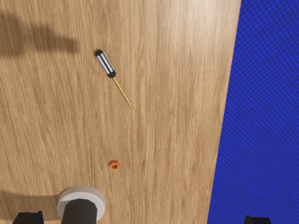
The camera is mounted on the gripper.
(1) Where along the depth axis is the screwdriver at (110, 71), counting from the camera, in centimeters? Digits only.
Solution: 39.0
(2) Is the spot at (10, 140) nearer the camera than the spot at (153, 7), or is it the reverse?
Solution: spot at (153, 7)
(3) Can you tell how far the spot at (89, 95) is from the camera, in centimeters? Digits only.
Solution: 41.8
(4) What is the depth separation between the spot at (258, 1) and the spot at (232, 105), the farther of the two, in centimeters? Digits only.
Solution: 25.1
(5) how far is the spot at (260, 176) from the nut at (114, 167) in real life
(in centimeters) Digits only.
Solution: 156.9
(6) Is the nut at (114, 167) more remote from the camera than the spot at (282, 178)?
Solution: No.
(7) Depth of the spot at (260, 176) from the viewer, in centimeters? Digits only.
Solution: 178.0
